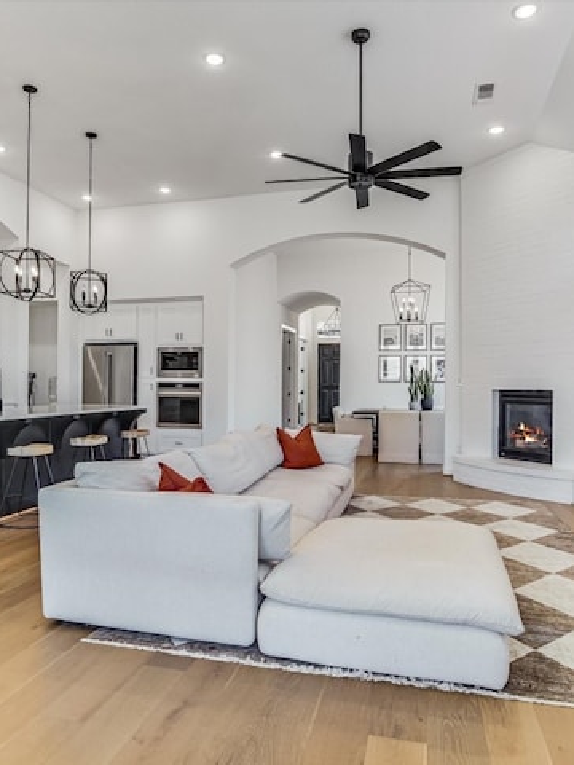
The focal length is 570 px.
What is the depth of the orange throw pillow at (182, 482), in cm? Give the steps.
Opposite edges: (158, 489), (212, 491)
Actual size: about 26.5 cm
Size in the image = sqrt((212 - 158)^2 + (491 - 489)^2) = 54 px
Distance from the camera = focal length * actual size / size in the image = 570 * 26.5 / 54 = 279.7 cm
